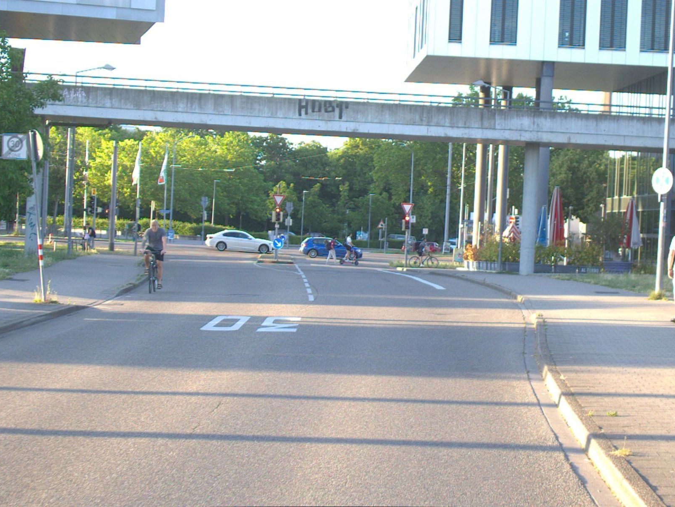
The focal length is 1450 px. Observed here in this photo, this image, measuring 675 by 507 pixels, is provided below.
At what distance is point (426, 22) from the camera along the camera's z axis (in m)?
78.2

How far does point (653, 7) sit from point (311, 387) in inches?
2360

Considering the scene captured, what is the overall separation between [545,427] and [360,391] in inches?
113

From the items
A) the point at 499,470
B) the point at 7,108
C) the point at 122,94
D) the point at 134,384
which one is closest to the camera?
the point at 499,470

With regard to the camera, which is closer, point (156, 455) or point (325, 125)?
point (156, 455)

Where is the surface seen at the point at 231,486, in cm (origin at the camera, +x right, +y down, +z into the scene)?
(-66, 143, 893)

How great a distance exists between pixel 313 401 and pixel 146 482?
178 inches

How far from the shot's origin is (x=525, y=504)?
8531 mm

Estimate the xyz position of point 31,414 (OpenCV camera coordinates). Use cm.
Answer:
(-260, 136, 1227)

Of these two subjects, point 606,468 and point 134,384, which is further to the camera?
point 134,384

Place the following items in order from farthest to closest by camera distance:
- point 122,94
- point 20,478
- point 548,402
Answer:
point 122,94, point 548,402, point 20,478

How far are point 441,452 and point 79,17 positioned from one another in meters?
65.2

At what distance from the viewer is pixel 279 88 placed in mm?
59293

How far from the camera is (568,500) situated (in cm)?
874

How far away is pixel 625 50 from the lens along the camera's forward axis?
234 feet

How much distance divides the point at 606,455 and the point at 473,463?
92 cm

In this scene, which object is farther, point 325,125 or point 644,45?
point 644,45

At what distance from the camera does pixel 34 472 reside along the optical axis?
9.43 metres

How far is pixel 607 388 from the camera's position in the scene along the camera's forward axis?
14.3 meters

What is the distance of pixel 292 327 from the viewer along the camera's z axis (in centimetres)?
2403

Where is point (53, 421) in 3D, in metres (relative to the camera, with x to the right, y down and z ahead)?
(-2.34, 1.37, 11.88)

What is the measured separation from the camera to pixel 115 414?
1233cm

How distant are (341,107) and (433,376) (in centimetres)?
4357
